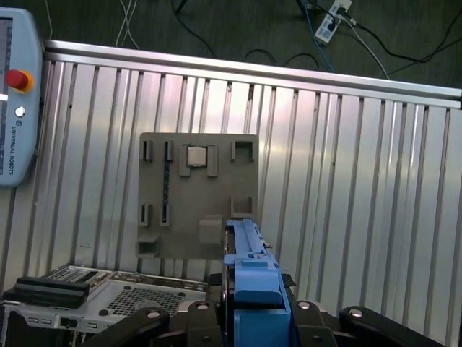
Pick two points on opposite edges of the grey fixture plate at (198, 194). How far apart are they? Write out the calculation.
Actual size ≈ 21.6 cm
Edge pixels: (196, 258), (199, 134)
Apparent size = √((199 - 196)² + (258 - 134)²) = 124 px
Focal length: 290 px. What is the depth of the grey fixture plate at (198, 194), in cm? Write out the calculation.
Distance = focal length × actual size / apparent size = 290 × 21.6 / 124 = 50.5 cm
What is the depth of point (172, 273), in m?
0.50
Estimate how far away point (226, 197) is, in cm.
49.8
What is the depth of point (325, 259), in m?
0.51
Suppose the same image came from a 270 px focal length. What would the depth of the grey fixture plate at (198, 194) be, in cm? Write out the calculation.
Distance = focal length × actual size / apparent size = 270 × 21.6 / 124 = 47.0 cm
